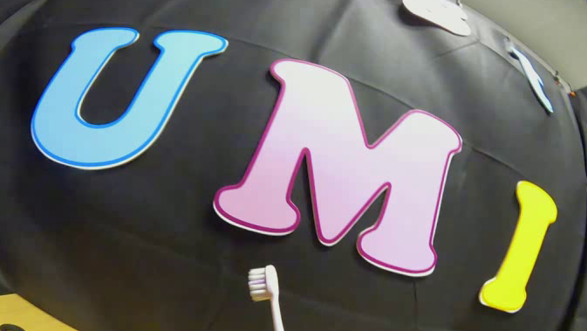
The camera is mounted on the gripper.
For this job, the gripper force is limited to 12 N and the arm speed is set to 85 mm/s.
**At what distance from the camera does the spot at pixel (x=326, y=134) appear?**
~15.9 inches

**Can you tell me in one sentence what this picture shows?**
Colourful cut-out letters, a blue U, a pink M and a yellow I, are set against a black backdrop, with the head of a white toothbrush at the bottom edge.

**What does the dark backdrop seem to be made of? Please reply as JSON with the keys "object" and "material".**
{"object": "dark backdrop", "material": "fabric"}

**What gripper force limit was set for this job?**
12 N

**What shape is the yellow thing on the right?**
A capital letter I

